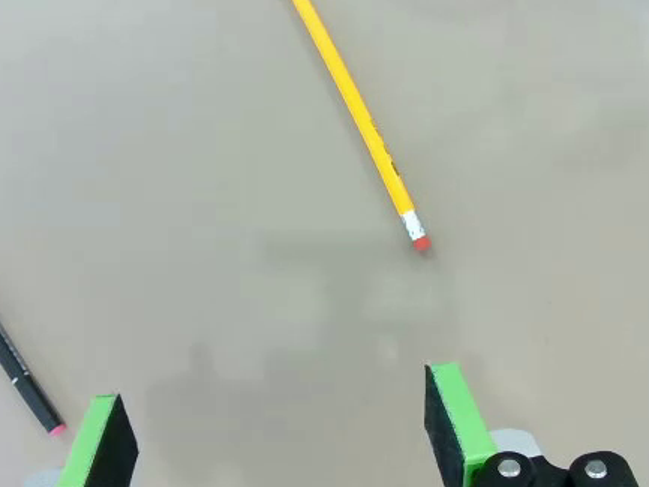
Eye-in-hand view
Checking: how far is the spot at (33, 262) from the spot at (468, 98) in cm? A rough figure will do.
about 24 cm
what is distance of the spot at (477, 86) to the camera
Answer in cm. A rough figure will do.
about 26 cm
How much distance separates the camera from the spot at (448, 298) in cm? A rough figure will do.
about 25 cm
